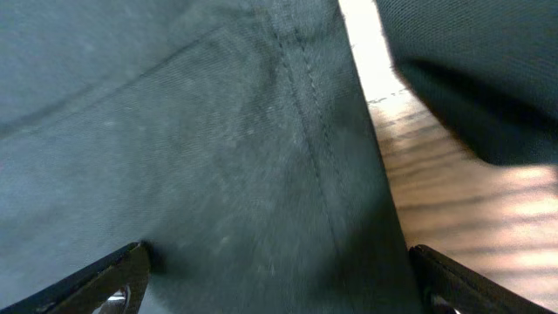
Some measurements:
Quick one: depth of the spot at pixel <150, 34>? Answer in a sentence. In camera coordinates, the spot at pixel <150, 34> has a depth of 10.9 cm.
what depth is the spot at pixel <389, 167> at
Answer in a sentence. The photo places the spot at pixel <389, 167> at a depth of 10.3 cm.
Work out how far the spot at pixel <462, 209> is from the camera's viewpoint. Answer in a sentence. The spot at pixel <462, 209> appears at a camera distance of 9.8 cm.
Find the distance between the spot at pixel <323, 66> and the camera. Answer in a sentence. The z-distance from the camera to the spot at pixel <323, 66> is 9.8 cm.
